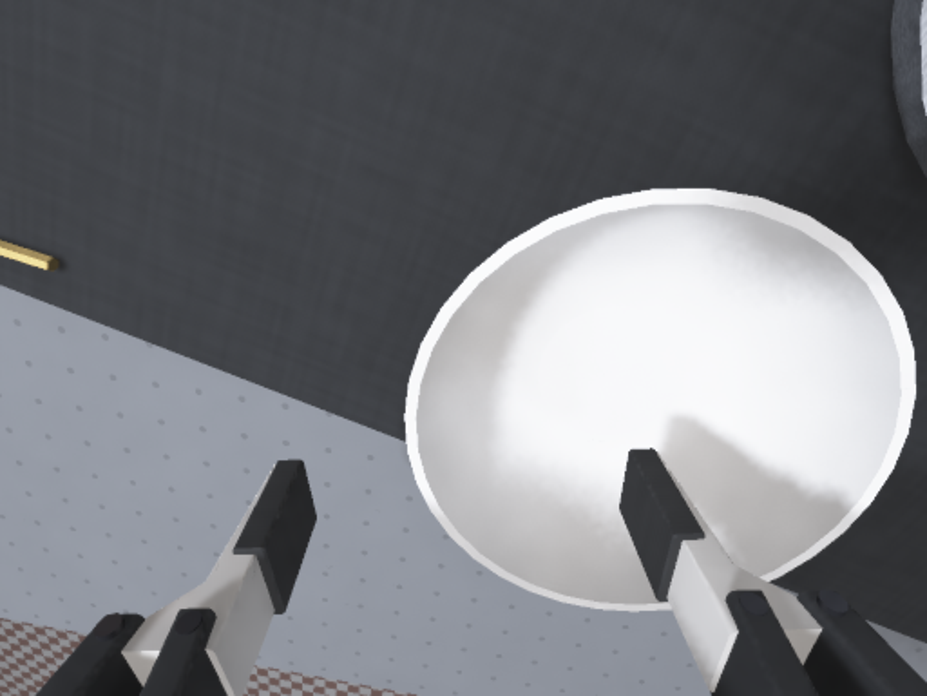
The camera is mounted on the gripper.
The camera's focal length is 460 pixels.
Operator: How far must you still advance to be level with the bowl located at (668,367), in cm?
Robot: 3.1 cm
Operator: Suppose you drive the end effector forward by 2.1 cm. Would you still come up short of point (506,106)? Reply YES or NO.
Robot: YES
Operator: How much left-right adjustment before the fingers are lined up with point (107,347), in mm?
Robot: left: 136 mm
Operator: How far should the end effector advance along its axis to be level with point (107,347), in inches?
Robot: 2.2 in
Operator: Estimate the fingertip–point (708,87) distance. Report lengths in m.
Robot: 0.130 m
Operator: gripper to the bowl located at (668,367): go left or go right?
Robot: right
